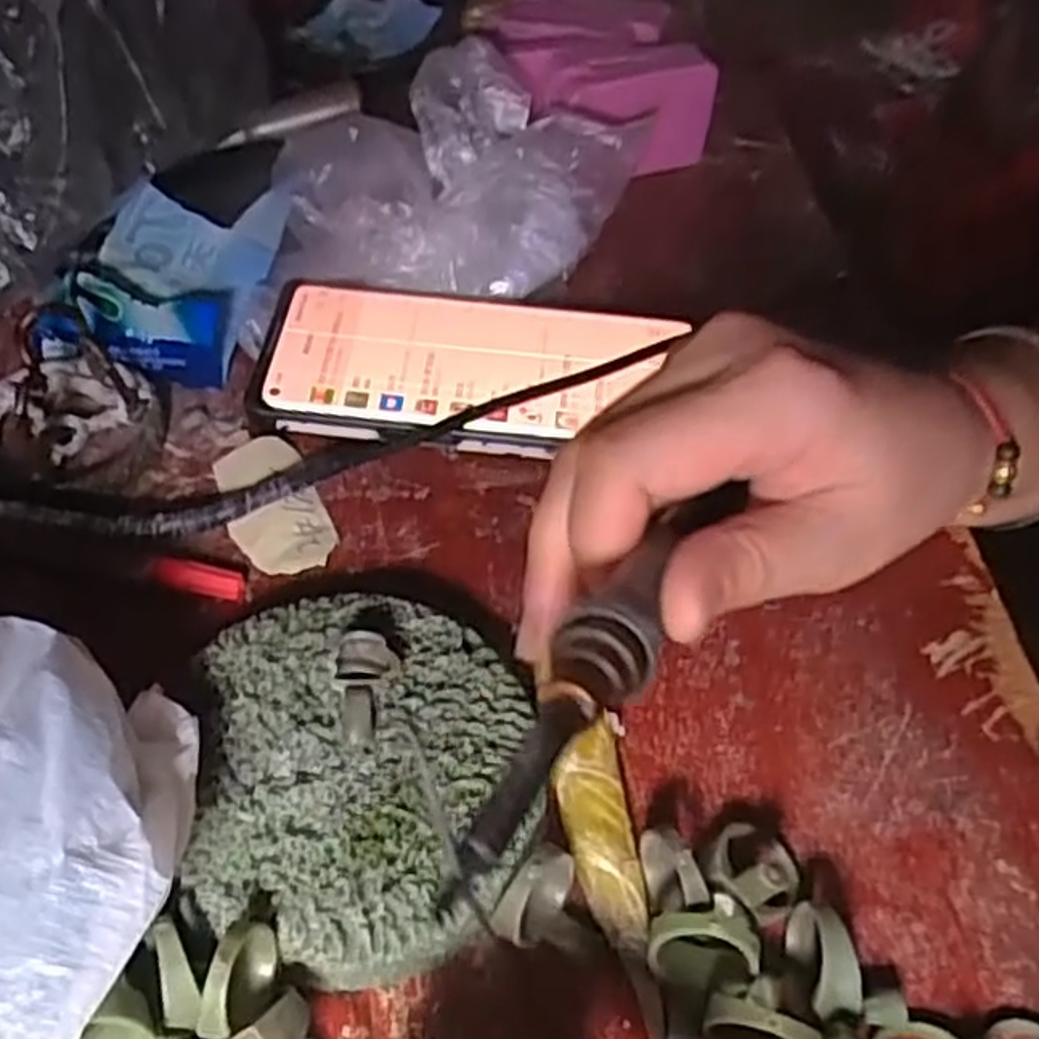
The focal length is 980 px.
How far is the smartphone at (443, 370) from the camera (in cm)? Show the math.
Edge pixels: (267, 334), (653, 373)
True size across the line of sight ≈ 14.2 cm
Size in the image = √((653 − 267)² + (373 − 334)²) = 388 px
Distance = focal length × true size / size in the image = 980 × 14.2 / 388 = 35.9 cm
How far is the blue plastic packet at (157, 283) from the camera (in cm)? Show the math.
Edge pixels: (269, 189), (187, 386)
True size across the line of sight ≈ 8.1 cm
Size in the image = √((269 − 187)² + (386 − 189)²) = 213 px
Distance = focal length × true size / size in the image = 980 × 8.1 / 213 = 37.3 cm
